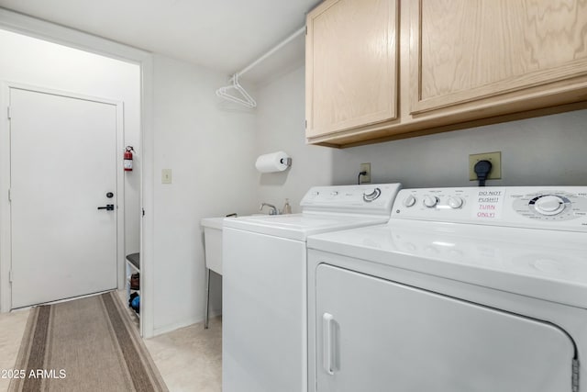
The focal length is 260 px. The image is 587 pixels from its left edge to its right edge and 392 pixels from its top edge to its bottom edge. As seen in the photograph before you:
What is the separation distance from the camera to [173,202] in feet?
7.07

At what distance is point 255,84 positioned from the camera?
2605 millimetres

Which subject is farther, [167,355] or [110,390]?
[167,355]

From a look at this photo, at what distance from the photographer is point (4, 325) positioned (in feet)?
6.99

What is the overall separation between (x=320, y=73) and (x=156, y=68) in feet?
4.53

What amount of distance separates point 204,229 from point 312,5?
1.81 meters

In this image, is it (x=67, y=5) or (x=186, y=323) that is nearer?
(x=67, y=5)

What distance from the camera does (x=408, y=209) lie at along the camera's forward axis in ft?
3.98

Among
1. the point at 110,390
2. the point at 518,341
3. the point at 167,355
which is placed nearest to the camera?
the point at 518,341

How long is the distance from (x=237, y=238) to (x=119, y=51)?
1.71 metres

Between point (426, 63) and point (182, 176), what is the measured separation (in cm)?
189

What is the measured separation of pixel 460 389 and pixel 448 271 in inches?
9.7

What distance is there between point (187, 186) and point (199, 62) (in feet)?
3.43

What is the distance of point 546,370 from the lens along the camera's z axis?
47 centimetres

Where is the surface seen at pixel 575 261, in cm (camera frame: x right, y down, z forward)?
(62, 14, 58)

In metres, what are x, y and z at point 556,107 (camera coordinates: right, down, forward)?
(1.00, -0.33, 1.00)

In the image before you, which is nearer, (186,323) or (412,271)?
(412,271)

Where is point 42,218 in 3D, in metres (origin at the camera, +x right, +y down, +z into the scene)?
(-2.42, 0.22, 2.55)

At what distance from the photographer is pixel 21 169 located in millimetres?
2443

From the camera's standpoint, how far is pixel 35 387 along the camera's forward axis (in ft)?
4.81

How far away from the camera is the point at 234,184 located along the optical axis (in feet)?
8.25

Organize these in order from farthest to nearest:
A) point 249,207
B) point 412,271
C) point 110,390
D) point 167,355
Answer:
point 249,207
point 167,355
point 110,390
point 412,271

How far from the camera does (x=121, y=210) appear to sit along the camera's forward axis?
2961 millimetres
